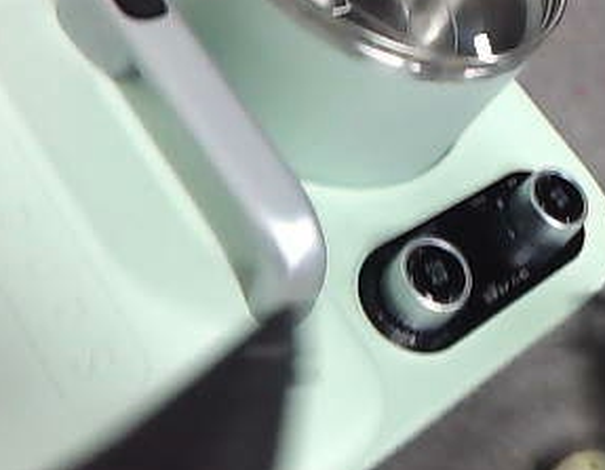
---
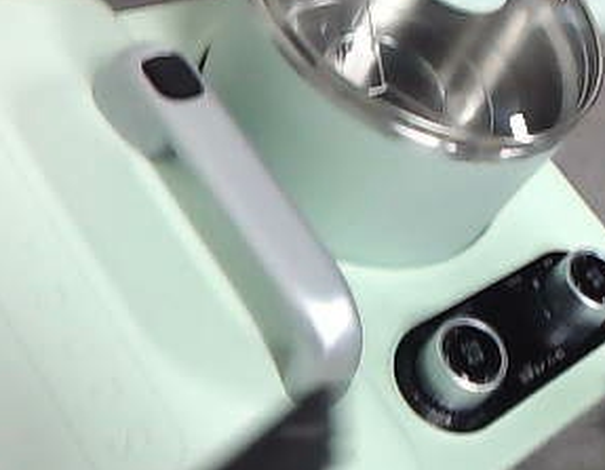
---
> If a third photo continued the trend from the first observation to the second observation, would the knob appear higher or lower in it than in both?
Lower
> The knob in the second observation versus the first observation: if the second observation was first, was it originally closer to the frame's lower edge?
Yes
